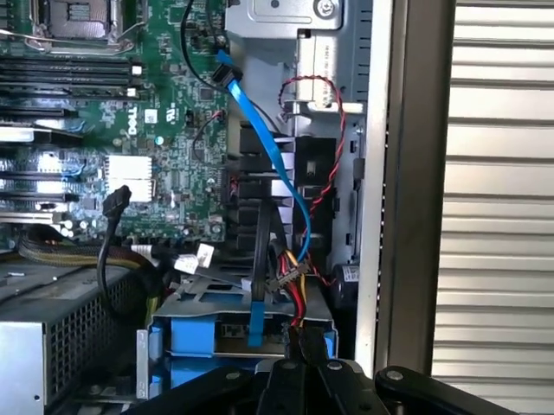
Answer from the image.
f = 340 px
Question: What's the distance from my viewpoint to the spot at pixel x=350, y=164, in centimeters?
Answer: 25.3 centimeters

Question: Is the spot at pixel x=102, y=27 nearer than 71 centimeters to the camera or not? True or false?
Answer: true

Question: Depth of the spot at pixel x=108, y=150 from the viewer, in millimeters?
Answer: 331 millimeters

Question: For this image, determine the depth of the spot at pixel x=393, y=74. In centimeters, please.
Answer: 18.2 centimeters

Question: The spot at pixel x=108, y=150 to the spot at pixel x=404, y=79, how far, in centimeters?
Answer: 27.7 centimeters

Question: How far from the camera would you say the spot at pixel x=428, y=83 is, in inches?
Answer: 7.2 inches

